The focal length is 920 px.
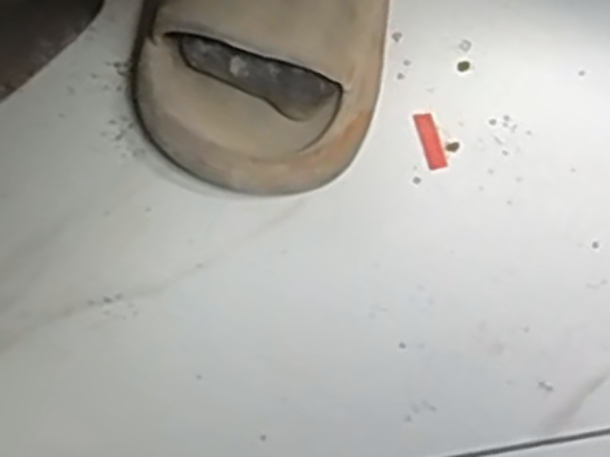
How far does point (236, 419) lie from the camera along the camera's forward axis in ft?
1.371

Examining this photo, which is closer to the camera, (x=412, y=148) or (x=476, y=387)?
(x=476, y=387)

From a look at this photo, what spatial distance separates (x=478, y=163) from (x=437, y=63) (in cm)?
6.4

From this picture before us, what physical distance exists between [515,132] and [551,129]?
1.9 centimetres

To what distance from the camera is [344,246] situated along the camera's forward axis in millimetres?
447

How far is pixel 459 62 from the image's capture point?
1.579 ft

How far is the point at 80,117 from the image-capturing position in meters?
0.488

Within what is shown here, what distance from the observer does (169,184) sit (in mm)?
465

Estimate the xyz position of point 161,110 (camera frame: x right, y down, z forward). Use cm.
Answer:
(-6.6, -5.6, 43.9)

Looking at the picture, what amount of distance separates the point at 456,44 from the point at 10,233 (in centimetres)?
24.4

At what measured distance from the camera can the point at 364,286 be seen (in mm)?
439

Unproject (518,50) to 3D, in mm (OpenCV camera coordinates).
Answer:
(116, -97, 485)

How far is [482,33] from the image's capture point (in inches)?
19.30

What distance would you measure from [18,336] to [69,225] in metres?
0.056

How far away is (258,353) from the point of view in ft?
1.408

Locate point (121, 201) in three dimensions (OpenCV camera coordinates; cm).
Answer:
(-8.8, -1.4, 46.4)

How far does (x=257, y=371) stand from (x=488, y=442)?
0.352 ft

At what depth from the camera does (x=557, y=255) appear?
0.435m

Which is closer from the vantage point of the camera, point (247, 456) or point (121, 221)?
point (247, 456)

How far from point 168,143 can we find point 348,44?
0.097 m
